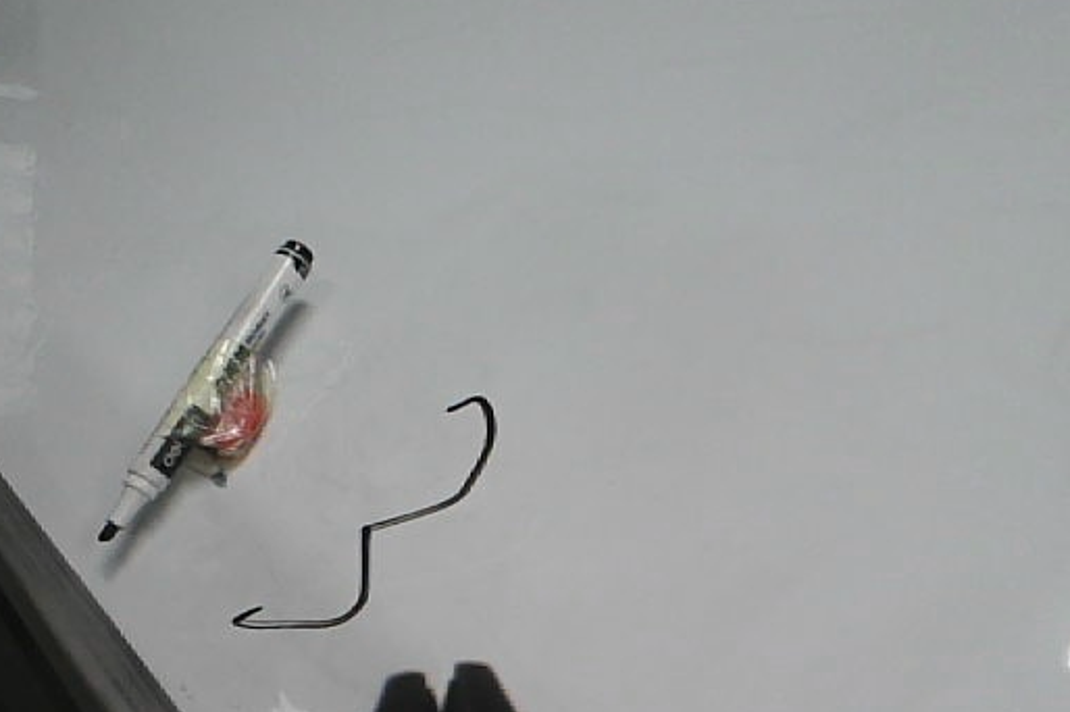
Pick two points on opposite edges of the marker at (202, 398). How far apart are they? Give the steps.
Physical size: about 13.5 cm
Endpoints: (109, 541), (303, 247)
Size in pixels = sqrt((303 - 109)^2 + (541 - 247)^2) = 352 px
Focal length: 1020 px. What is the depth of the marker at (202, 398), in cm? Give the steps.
Depth = focal length * physical size / size in pixels = 1020 * 13.5 / 352 = 39.1 cm
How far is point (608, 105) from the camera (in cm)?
42.2
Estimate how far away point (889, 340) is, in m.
0.31
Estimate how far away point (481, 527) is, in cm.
32.6
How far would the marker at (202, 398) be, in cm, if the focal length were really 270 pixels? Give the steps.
Depth = focal length * physical size / size in pixels = 270 * 13.5 / 352 = 10.4 cm
